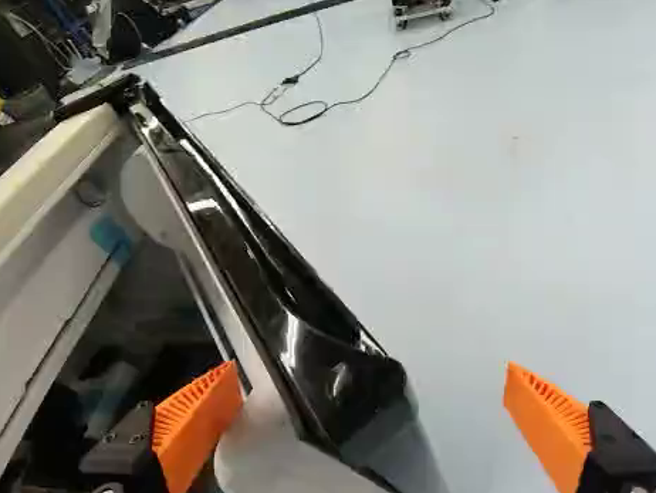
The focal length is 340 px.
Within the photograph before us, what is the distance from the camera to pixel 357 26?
3.07 metres

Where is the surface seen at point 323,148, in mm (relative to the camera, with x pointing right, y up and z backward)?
(-12, 508, -1900)

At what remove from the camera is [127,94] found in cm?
41.2

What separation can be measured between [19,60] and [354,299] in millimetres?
4027

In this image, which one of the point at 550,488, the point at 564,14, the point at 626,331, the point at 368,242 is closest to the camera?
the point at 550,488

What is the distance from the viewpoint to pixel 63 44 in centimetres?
487.0

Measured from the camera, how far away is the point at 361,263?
124.7 cm

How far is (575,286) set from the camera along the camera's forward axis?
904 millimetres

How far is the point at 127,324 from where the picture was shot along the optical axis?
71.6 cm

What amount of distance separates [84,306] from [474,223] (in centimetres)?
114.2

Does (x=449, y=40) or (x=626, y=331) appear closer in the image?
(x=626, y=331)

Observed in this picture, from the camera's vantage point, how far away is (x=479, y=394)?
78.9cm

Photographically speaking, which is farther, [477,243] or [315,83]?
[315,83]

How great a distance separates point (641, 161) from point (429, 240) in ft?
2.79

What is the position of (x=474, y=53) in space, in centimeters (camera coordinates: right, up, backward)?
(91.0, 117.6, -213.4)

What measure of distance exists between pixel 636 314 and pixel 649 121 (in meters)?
0.97

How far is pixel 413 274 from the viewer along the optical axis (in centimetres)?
113.2
